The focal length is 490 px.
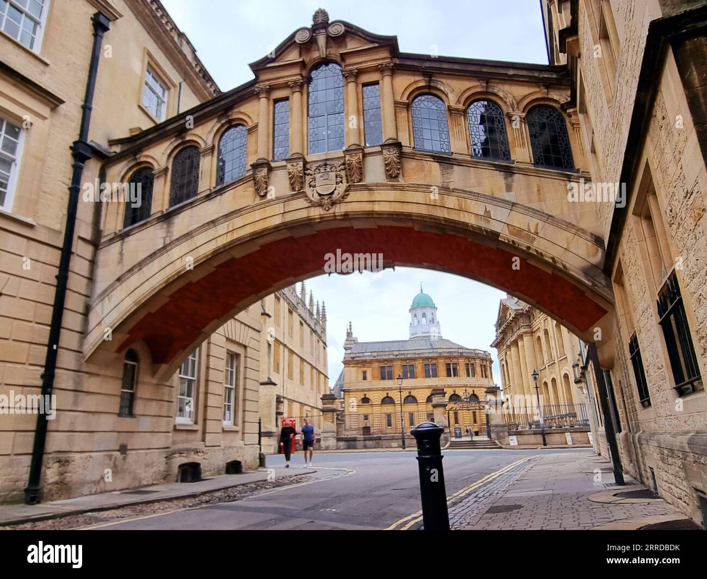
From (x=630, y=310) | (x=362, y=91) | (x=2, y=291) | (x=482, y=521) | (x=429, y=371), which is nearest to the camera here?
(x=482, y=521)

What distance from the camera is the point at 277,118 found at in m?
11.9

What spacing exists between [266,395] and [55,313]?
2332 centimetres

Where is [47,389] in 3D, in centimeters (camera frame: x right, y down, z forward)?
(-617, 202, 996)

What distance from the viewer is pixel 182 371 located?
48.1 ft

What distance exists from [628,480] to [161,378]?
1106cm

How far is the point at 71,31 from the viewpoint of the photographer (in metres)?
12.1

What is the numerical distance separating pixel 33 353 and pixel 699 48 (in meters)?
11.4

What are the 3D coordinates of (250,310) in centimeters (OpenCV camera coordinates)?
(-376, 77, 1800)

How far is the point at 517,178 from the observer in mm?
9508

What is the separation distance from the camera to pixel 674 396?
18.0ft

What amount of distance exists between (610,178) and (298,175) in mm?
6100

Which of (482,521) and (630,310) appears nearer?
(482,521)

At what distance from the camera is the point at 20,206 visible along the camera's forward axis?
10.2m

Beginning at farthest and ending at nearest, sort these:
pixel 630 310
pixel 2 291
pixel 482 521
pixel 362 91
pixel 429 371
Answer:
pixel 429 371 > pixel 362 91 > pixel 2 291 > pixel 630 310 > pixel 482 521

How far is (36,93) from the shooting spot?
10.7m

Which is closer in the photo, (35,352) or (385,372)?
(35,352)

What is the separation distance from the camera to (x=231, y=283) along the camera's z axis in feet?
40.3

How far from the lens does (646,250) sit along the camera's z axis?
5895mm

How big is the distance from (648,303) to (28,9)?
45.1 feet

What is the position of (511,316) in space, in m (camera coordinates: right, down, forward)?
(15.48, 2.67, 48.41)

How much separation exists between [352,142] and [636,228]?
628 cm
